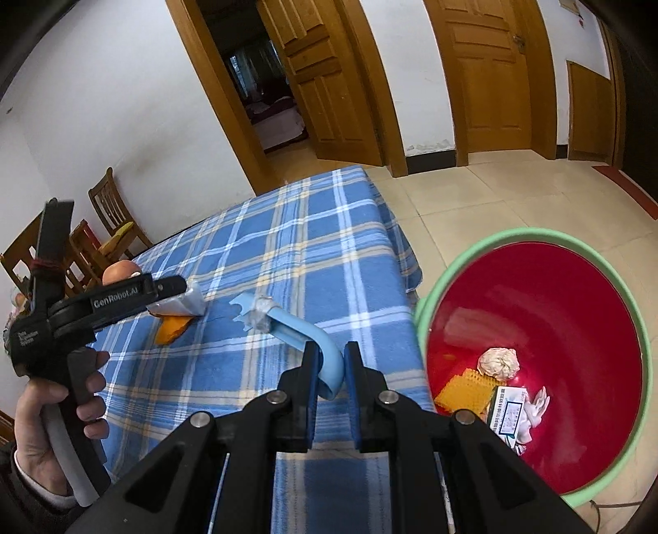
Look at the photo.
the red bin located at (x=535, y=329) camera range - 25 cm
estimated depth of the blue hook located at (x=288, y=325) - 13 cm
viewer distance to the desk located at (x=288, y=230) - 28 cm
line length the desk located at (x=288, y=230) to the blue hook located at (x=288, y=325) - 17 cm
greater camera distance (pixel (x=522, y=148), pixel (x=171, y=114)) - pixel (x=522, y=148)
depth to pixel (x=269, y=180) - 157 cm
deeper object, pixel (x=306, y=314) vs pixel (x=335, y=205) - pixel (x=335, y=205)
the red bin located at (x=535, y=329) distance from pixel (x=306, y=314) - 30 cm
